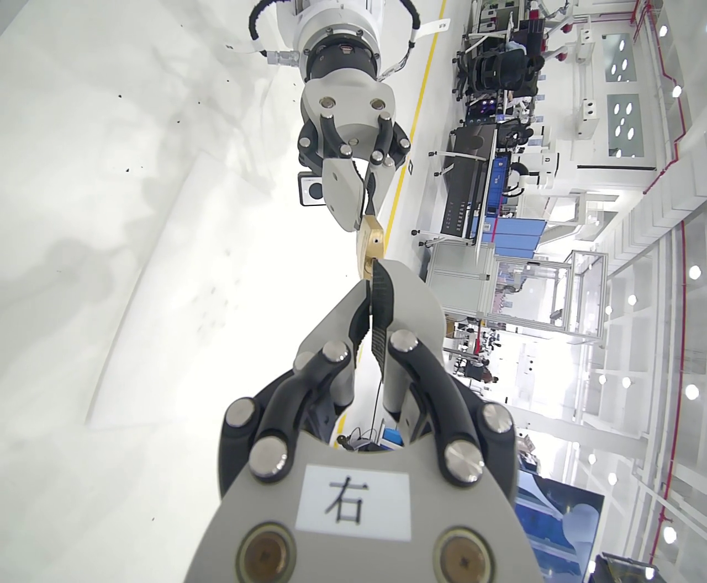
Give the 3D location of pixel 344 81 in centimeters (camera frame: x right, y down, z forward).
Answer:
(-0.7, -16.1, 21.3)

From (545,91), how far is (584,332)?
271.40 inches

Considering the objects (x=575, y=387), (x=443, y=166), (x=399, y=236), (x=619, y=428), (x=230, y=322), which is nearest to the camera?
(x=230, y=322)

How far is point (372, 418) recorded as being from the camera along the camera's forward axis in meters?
2.393

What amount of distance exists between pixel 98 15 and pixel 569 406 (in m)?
7.378

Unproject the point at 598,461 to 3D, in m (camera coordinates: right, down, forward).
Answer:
(4.678, 3.547, 4.487)

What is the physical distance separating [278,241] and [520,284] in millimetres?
3029

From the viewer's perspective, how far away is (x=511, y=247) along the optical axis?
5731mm

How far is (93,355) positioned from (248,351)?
0.571ft

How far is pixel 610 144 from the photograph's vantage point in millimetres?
5745

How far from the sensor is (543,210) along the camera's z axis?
7786mm

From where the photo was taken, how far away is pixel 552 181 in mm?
3033

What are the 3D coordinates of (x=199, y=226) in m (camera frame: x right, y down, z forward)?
(-0.175, -0.057, 0.294)

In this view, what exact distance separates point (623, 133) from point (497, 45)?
472.0 centimetres

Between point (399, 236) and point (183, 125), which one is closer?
point (183, 125)

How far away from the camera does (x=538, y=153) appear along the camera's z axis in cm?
310.8

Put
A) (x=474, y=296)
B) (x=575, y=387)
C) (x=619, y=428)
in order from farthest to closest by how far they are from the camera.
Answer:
(x=575, y=387) → (x=619, y=428) → (x=474, y=296)

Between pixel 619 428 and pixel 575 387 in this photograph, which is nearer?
pixel 619 428

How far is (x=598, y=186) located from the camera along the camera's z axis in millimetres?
6281

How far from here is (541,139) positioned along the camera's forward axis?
3.305 m

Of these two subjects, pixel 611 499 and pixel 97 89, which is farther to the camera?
pixel 611 499

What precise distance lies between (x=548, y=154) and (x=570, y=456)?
18.845 feet

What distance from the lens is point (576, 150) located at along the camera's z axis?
644.5cm
